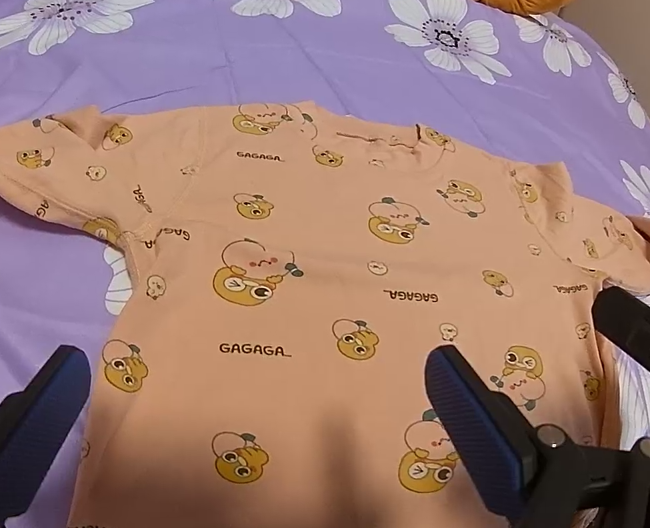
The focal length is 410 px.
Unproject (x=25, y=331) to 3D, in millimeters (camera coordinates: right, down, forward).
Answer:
(-146, 36, 161)

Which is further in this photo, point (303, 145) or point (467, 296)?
point (303, 145)

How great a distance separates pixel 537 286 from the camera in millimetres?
280

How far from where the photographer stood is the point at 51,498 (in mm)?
128

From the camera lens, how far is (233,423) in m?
0.172

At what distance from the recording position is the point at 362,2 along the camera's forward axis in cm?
55.1

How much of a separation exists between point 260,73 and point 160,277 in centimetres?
26.8

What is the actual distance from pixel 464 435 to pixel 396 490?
0.104 meters

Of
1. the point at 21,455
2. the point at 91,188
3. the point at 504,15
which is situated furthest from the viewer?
the point at 504,15

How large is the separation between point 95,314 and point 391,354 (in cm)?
15.6

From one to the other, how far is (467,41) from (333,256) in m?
0.572

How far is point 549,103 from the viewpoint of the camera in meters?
0.550

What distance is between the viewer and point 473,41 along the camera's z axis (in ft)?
1.989

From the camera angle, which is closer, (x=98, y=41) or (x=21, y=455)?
(x=21, y=455)

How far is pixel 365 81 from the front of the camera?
1.366 ft

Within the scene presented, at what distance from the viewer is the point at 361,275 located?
0.239 metres

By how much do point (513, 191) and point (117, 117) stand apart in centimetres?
34.6

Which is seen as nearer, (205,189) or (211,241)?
(211,241)

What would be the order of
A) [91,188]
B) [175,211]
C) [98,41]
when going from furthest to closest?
[98,41]
[175,211]
[91,188]

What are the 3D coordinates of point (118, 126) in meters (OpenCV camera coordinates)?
(-0.155, -0.104, 0.270)

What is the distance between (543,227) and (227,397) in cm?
30.1

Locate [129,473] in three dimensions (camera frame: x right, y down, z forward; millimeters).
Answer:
(-79, 92, 145)

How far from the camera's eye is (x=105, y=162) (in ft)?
0.740
